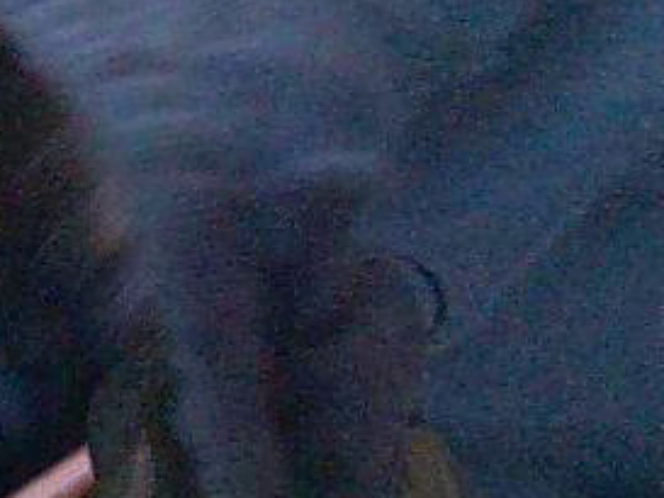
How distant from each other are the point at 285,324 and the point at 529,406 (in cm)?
7.0

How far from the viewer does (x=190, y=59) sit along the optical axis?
3.18 inches

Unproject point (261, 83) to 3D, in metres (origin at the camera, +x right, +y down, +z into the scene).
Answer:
(-0.006, -0.013, 0.080)

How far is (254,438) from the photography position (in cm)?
6.6

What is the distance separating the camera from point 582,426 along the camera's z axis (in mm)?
135

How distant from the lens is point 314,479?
0.223ft

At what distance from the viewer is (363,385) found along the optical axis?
0.071m

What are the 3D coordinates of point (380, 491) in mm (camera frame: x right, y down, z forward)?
(3, 17, 69)

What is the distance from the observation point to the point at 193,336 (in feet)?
0.215

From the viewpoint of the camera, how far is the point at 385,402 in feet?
0.232

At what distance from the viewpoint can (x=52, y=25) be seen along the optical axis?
87mm

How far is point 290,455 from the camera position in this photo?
6.8cm

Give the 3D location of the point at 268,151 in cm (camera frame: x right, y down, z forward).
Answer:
(-0.5, -0.7, 7.5)
